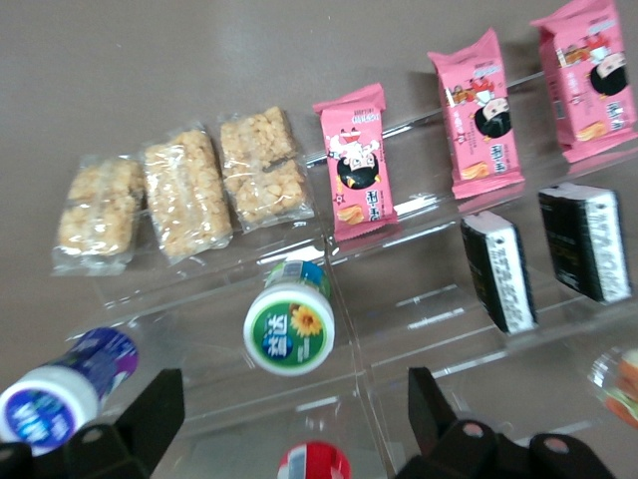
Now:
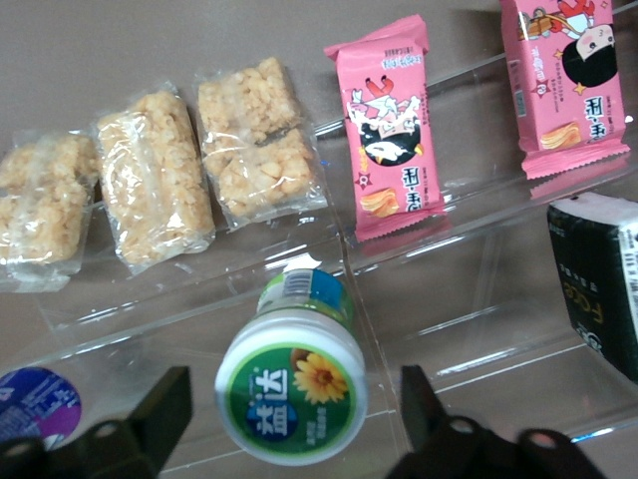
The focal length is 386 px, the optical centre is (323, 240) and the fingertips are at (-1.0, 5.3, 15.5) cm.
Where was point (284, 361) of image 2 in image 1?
[285, 310]
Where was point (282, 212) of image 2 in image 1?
[282, 219]
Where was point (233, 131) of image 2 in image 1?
[247, 160]
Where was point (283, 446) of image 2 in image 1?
[284, 362]
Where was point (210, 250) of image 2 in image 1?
[228, 247]
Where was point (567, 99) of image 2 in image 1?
[478, 146]
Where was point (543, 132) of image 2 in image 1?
[463, 167]
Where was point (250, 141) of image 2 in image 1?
[259, 168]
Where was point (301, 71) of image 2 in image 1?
[296, 114]
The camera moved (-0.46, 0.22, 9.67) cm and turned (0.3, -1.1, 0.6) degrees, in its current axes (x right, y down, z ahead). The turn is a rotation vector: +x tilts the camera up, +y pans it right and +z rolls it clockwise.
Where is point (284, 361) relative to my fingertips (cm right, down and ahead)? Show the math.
In image 1: (285, 310)
Lens distortion: small
Without the rotation = (285, 310) rotated by (-0.3, 1.1, -0.6) degrees = (293, 312)
Shift in y = 312 - 361 = -49 px
Pixels from centre = 312 - 240 = 72 px
Depth = (focal length × move down - pixels from centre × move ahead) / shift = (386 × 0.22 - 72 × 9.67) / (-49) = (84.92 - 696.24) / (-49) = -611.32 / (-49) = 12.5 cm
Right of the camera = (x - centre x) × depth / focal length = (284 - 323) × 12.5 / 386 = -1.3 cm
Down from the camera = (y - centre y) × depth / focal length = (361 - 240) × 12.5 / 386 = 3.9 cm
From the fingertips = (right, down, depth) - fingertips = (-1.3, 3.9, 12.5) - (-1.0, 5.3, 15.5) = (-0.3, -1.4, -3.0) cm
Between the fingers? maybe
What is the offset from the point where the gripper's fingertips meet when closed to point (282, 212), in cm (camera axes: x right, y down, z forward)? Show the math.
In image 1: (282, 219)
Lens distortion: small
Without the rotation = (282, 219) rotated by (-0.3, 1.1, -0.6) degrees = (289, 221)
Shift in y = 221 - 212 = 9 px, too small to triangulate
Estimated depth ≈ 24.1 cm
Right of the camera = (x - centre x) × depth / focal length = (282 - 323) × 24.1 / 386 = -2.6 cm
Down from the camera = (y - centre y) × depth / focal length = (212 - 240) × 24.1 / 386 = -1.7 cm
From the fingertips = (right, down, depth) - fingertips = (-2.6, -1.7, 24.1) - (-1.0, 5.3, 15.5) = (-1.6, -7.0, 8.6) cm
Between the fingers? no
